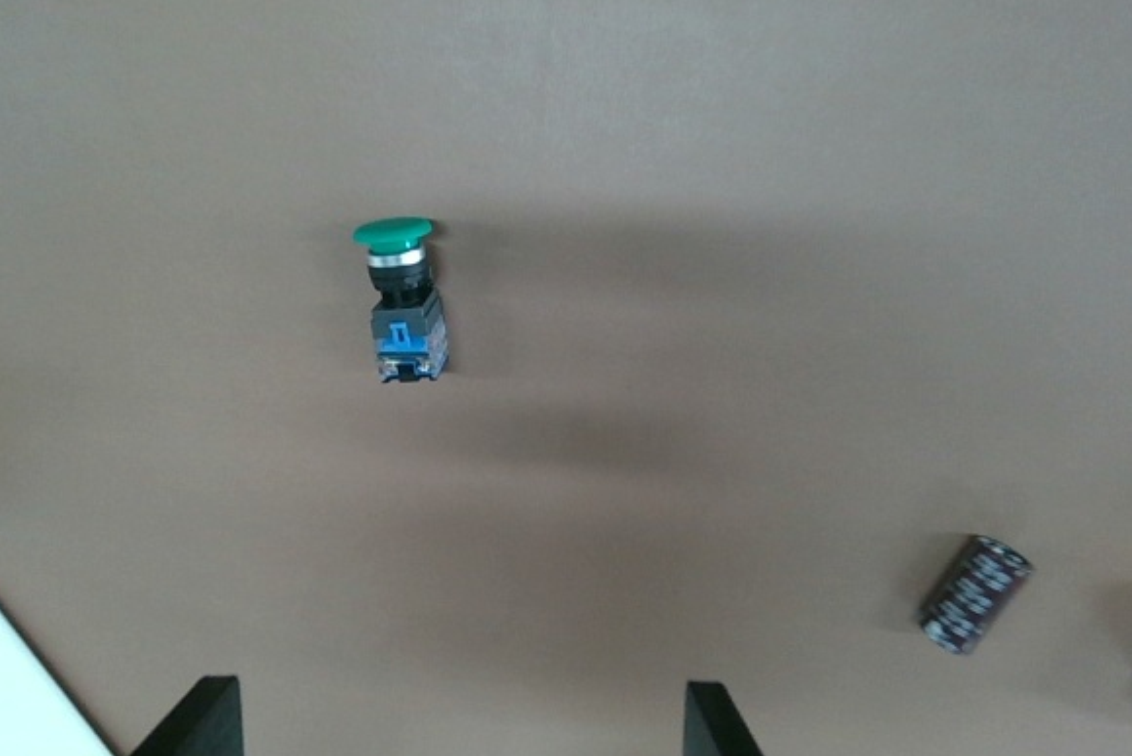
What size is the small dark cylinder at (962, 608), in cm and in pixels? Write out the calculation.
Actual size ≈ 6.6 cm
Opposite edges: (937, 645), (1006, 545)
Size in the image = √((1006 − 937)² + (645 − 545)²) = 121 px
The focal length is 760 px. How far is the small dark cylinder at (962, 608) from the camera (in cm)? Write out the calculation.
Distance = focal length × actual size ÷ size in the image = 760 × 6.6 ÷ 121 = 41.5 cm
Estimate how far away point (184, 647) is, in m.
0.51
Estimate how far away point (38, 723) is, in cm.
51.1
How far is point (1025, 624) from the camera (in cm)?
43.3
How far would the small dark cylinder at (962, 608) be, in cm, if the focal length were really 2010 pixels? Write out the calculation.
Distance = focal length × actual size ÷ size in the image = 2010 × 6.6 ÷ 121 = 109.6 cm
